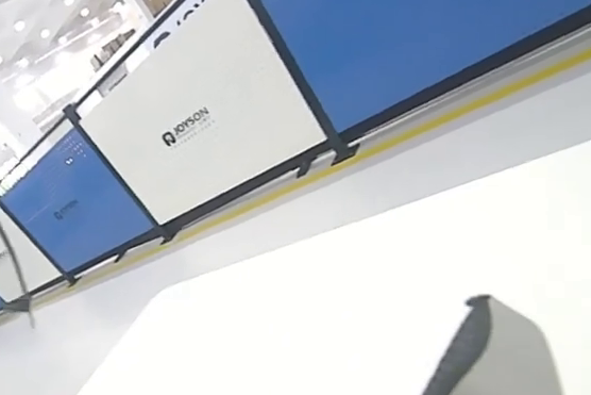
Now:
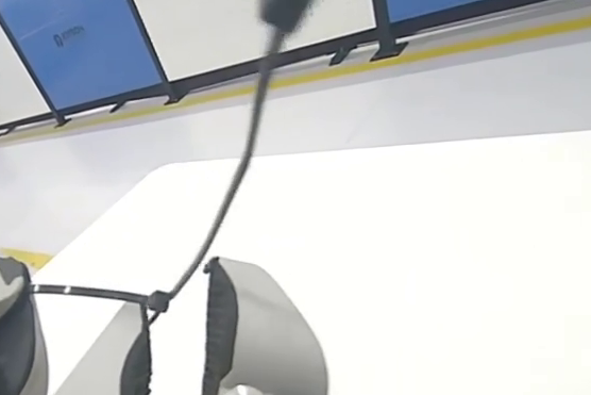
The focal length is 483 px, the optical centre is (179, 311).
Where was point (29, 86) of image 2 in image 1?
[39, 259]
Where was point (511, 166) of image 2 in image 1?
[443, 214]
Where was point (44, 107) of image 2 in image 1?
[54, 272]
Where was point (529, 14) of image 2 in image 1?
[455, 98]
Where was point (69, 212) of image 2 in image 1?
[93, 359]
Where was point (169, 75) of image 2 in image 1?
[159, 219]
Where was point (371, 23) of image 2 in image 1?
[322, 137]
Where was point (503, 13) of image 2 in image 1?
[432, 102]
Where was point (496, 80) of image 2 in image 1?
[447, 154]
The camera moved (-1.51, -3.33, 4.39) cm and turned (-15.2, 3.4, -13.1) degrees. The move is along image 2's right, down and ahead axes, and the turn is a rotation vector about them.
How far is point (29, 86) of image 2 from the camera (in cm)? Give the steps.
In image 1: (39, 259)
Lens distortion: small
Without the rotation = (39, 259) rotated by (15.2, -3.4, 13.1) degrees = (28, 83)
Shift in y = 83 - 86 = -3 px, too small to triangulate
Depth: about 340.2 cm
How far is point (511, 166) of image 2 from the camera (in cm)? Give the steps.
In image 1: (443, 214)
Lens distortion: small
Without the rotation = (443, 214) rotated by (15.2, -3.4, 13.1) degrees = (455, 142)
Shift in x = 455 - 511 = -56 px
Pixels from centre = 455 - 179 = 276 px
Depth = (focal length * move right - pixels from centre * move ahead) / shift = (483 * (-1.51) - 276 * 4.39) / (-56) = (-729.33 - 1211.64) / (-56) = -1940.97 / (-56) = 34.7 cm
